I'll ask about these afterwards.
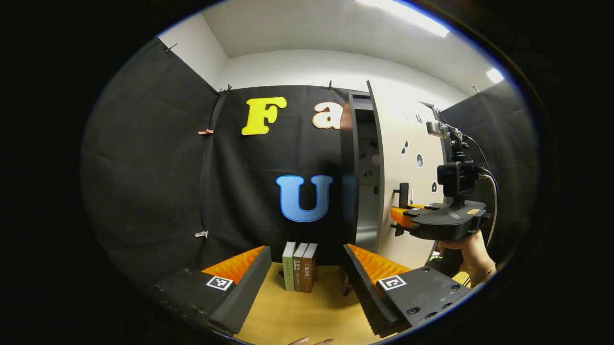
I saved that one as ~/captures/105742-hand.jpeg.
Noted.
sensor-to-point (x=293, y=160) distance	93 cm
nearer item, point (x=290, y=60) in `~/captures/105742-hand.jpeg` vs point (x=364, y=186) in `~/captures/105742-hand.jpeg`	point (x=364, y=186) in `~/captures/105742-hand.jpeg`
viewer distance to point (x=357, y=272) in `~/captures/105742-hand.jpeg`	9 cm
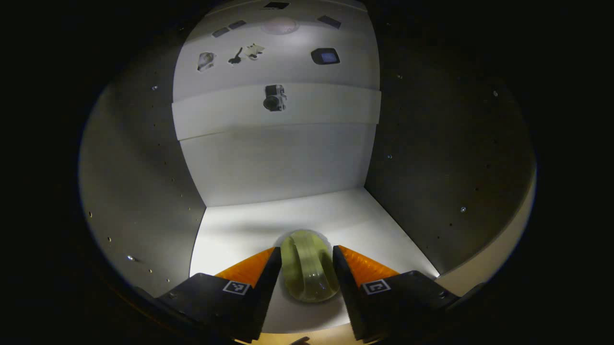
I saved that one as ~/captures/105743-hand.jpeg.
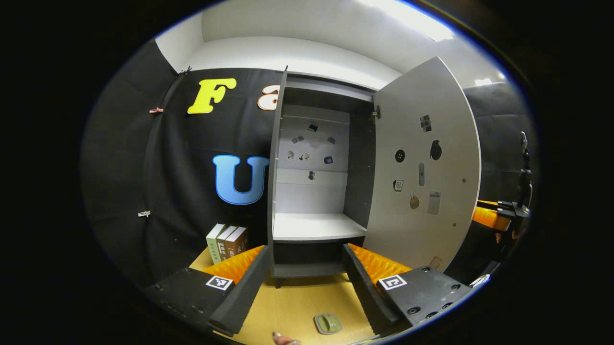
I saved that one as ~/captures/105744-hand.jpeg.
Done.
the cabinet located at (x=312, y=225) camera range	60 cm
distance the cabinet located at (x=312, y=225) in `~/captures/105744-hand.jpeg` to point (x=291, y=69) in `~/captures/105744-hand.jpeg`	119 cm
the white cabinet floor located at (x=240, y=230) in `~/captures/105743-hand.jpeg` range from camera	26 cm
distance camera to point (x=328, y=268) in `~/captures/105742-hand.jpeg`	78 cm
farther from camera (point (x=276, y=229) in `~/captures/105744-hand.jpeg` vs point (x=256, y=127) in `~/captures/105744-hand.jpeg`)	point (x=256, y=127) in `~/captures/105744-hand.jpeg`
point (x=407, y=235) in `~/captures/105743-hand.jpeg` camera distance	22 cm
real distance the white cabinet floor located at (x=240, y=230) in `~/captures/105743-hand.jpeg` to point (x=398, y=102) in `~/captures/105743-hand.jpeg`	38 cm
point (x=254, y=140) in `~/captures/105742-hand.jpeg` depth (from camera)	92 cm
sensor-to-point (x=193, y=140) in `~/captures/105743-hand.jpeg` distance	21 cm
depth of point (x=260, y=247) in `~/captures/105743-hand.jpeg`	23 cm
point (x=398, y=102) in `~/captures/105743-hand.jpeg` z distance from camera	19 cm
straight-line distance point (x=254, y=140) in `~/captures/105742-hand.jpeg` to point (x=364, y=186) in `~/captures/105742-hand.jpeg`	73 cm
